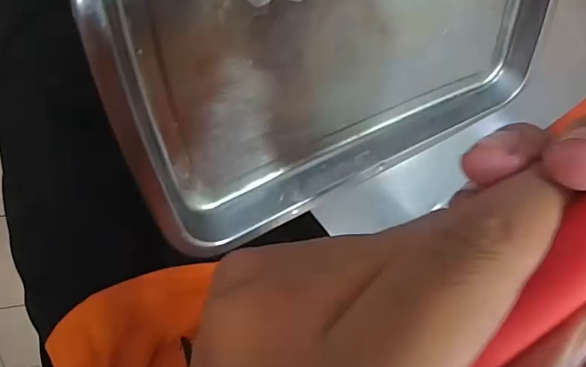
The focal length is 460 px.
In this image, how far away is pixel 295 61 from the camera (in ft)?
0.66

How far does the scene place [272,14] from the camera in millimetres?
182

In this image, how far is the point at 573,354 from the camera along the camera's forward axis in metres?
0.08

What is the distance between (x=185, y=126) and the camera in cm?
19.7

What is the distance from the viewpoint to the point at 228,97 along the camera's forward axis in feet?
0.65

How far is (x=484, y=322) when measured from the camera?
0.07 meters
